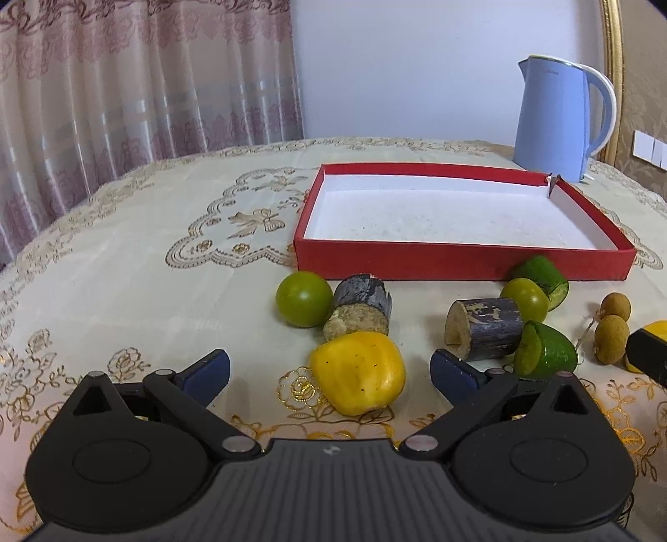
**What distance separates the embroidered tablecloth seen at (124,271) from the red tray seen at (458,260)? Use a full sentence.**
The direct distance between the embroidered tablecloth seen at (124,271) and the red tray seen at (458,260) works out to 11.8 inches.

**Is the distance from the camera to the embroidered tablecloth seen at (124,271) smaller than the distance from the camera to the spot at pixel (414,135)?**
yes

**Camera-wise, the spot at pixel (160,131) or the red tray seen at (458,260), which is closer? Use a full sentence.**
Comparing the spot at pixel (160,131) and the red tray seen at (458,260), the smaller distance from the camera belongs to the red tray seen at (458,260).

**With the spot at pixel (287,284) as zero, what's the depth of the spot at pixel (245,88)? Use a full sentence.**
Seen from the camera, the spot at pixel (245,88) lies further off than the spot at pixel (287,284) by about 34.4 inches.

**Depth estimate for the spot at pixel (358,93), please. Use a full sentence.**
Measured from the camera, the spot at pixel (358,93) is 45.0 inches away.

